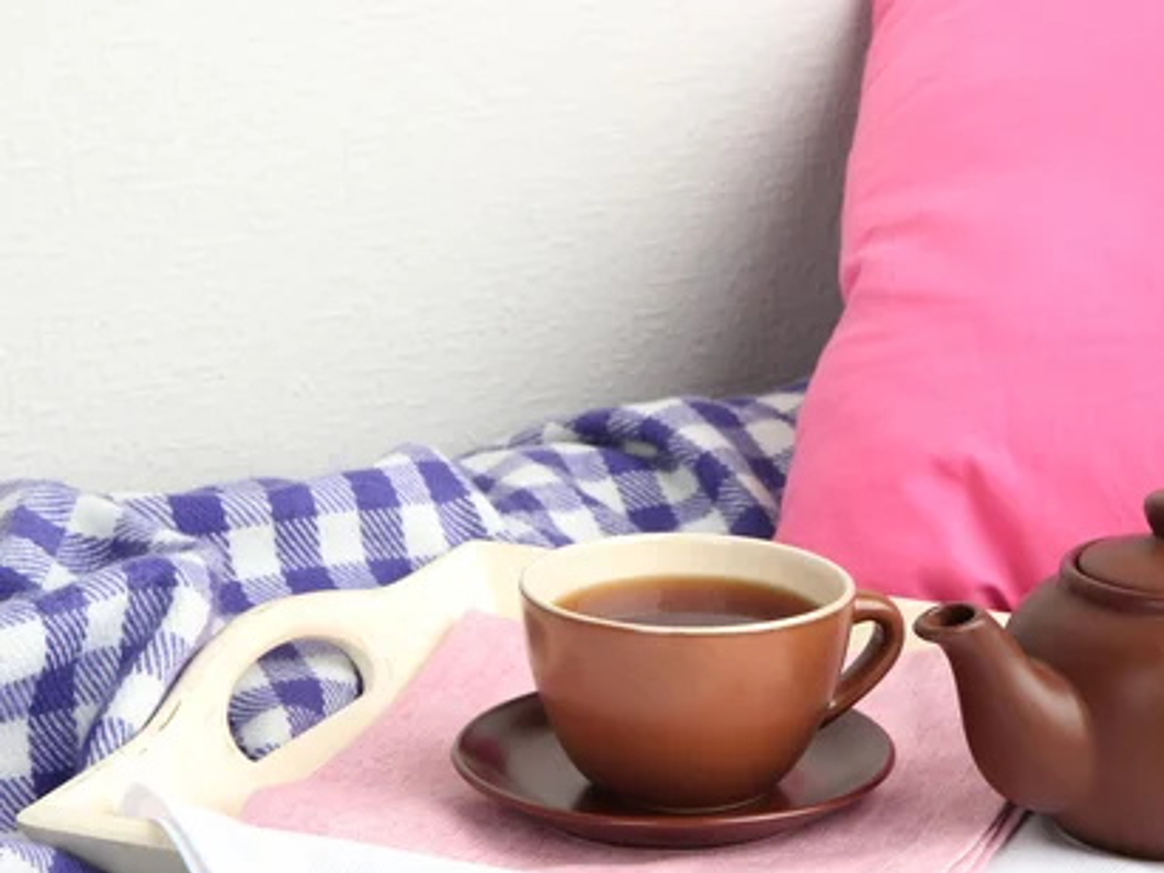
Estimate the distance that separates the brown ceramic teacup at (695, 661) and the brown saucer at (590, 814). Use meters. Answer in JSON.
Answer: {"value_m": 0.061}
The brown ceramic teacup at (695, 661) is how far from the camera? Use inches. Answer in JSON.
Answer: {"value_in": 45.1}
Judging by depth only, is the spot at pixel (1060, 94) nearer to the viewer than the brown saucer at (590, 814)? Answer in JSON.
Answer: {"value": false}
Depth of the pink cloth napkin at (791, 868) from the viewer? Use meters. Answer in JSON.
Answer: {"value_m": 1.145}
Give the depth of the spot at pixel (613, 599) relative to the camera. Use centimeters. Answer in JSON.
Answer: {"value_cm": 120.5}
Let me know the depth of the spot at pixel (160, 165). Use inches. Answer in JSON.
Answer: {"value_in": 61.3}
